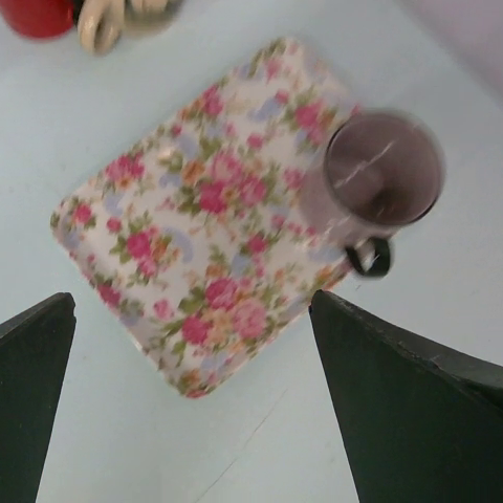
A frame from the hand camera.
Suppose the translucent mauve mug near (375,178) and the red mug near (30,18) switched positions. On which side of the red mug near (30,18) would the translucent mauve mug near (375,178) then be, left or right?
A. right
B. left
B. left
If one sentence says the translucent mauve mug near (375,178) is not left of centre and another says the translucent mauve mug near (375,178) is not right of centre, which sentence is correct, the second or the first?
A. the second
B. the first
B. the first
